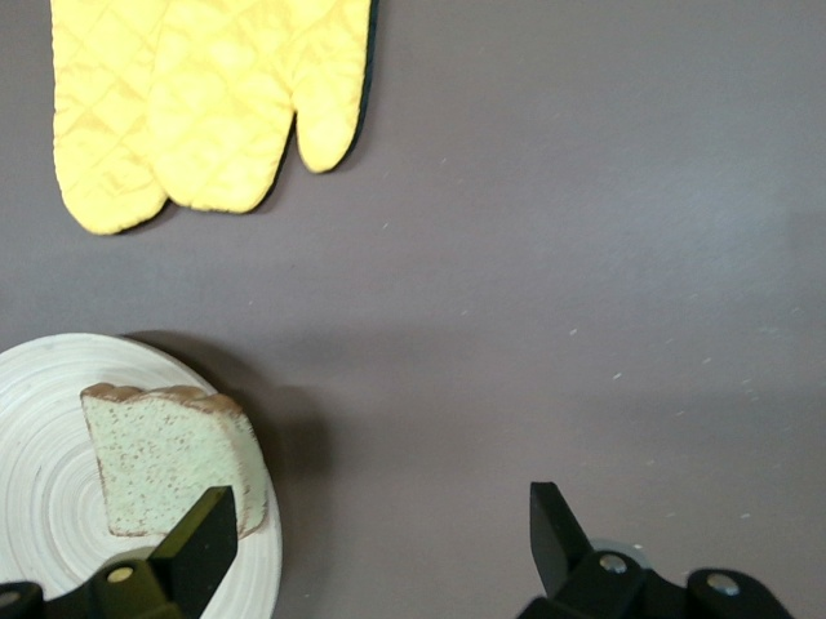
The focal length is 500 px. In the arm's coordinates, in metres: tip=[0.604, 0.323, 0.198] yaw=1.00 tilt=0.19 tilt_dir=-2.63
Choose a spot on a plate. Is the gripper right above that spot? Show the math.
Plate: pixel (56, 538)
Where the gripper would land: (445, 387)
Offset right in the picture ≈ -0.316 m
Offset up in the picture ≈ -0.128 m
Picture right, in the arm's axes = (cos(yaw), sin(yaw)) = (cos(1.00), sin(1.00)) = (0.540, 0.841)
Picture up, in the arm's axes = (-sin(yaw), cos(yaw)) = (-0.841, 0.540)
Move = offset right * picture right + offset up * picture up = -0.316 * (0.540, 0.841) + (-0.128) * (-0.841, 0.540) = (-0.063, -0.335) m
New position = tip + move = (0.604, 0.323) + (-0.063, -0.335) = (0.541, -0.012) m
Length of the move = sqrt((-0.063)^2 + (-0.335)^2) = 0.341 m
Lined up (within 0.02 m)? 0.341 >= 0.02, so no
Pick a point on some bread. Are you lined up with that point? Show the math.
Bread: pixel (171, 444)
Where the gripper would land: (445, 387)
Offset right in the picture ≈ -0.179 m
Offset up in the picture ≈ -0.033 m
Picture right, in the arm's axes = (cos(yaw), sin(yaw)) = (cos(1.00), sin(1.00)) = (0.540, 0.841)
Picture up, in the arm's axes = (-sin(yaw), cos(yaw)) = (-0.841, 0.540)
Move = offset right * picture right + offset up * picture up = -0.179 * (0.540, 0.841) + (-0.033) * (-0.841, 0.540) = (-0.069, -0.168) m
New position = tip + move = (0.604, 0.323) + (-0.069, -0.168) = (0.535, 0.155) m
Length of the move = sqrt((-0.069)^2 + (-0.168)^2) = 0.182 m
Lined up (within 0.02 m)? 0.182 >= 0.02, so no
